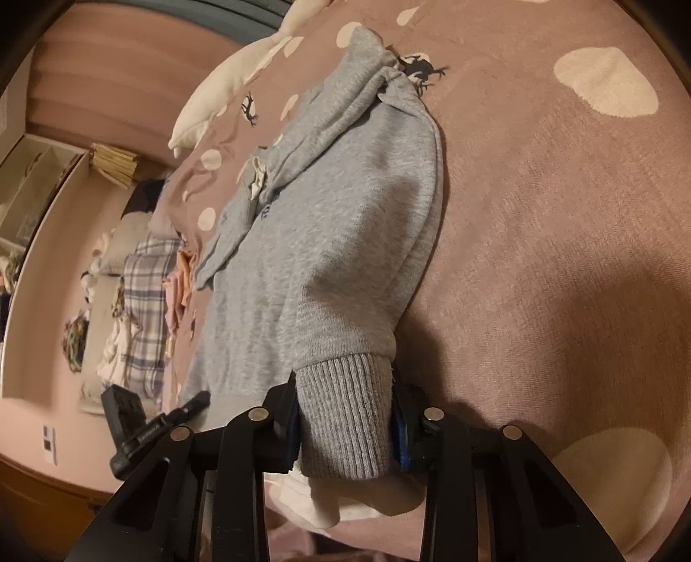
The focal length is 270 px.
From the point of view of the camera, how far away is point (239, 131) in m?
0.571

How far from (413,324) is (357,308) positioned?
2.9cm

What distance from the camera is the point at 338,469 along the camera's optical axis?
74mm

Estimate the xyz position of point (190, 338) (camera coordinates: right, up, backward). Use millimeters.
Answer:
(-344, -95, -517)

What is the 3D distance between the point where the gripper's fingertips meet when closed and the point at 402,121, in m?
0.160

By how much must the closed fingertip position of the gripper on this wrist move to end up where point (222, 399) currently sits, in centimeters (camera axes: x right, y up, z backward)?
(-12.4, -6.6, -10.3)

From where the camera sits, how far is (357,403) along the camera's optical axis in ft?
0.260

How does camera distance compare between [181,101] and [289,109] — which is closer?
[289,109]

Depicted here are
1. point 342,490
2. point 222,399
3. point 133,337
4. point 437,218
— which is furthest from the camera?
point 133,337

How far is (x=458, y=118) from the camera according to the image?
11.7 cm

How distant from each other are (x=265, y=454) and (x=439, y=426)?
5.3 centimetres

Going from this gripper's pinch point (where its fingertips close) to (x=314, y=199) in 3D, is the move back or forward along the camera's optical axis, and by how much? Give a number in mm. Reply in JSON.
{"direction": "forward", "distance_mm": 71}

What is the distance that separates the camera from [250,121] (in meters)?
0.535

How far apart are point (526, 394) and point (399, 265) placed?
0.248ft

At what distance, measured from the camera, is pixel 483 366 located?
85 mm

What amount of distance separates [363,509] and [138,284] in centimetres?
119.6

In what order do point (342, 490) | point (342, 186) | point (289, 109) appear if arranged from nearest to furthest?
point (342, 490) < point (342, 186) < point (289, 109)

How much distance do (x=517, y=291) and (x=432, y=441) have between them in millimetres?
59

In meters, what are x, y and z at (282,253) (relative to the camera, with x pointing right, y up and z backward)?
(-0.053, 0.036, -0.218)

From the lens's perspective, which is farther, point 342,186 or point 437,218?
point 342,186

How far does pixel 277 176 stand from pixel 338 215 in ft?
0.444

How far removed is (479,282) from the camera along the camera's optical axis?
9.4 cm

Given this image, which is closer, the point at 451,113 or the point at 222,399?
the point at 451,113

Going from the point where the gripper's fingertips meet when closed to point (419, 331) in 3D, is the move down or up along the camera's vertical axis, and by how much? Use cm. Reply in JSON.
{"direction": "up", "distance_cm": 2.1}

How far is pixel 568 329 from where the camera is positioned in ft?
0.208

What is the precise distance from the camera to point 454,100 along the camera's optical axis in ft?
0.398

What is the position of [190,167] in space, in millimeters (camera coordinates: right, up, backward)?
(-467, 389, -634)
